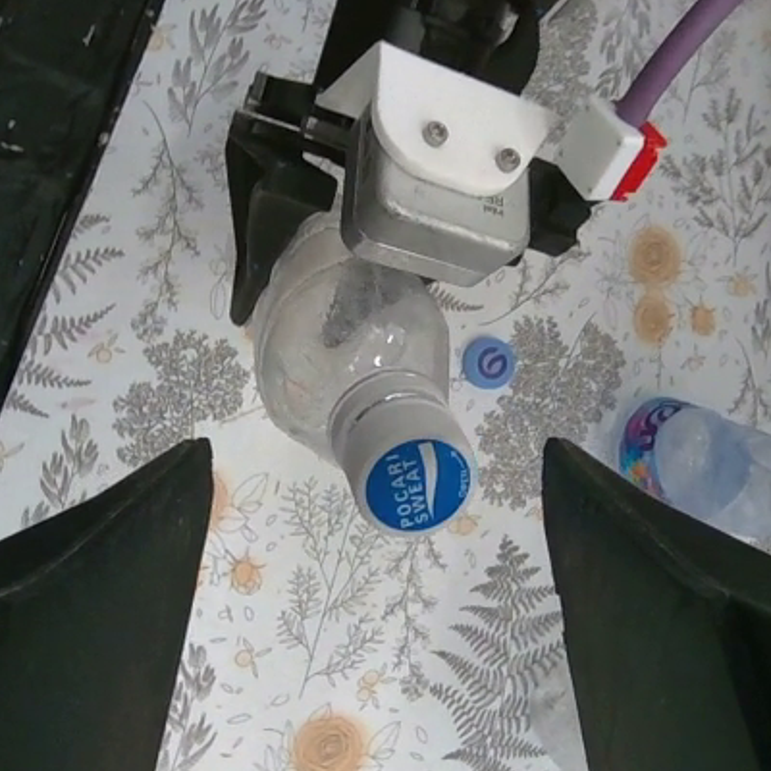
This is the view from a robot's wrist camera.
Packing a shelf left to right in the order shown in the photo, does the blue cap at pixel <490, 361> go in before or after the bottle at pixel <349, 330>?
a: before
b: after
b
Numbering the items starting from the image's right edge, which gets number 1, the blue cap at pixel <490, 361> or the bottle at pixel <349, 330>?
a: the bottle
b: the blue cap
b
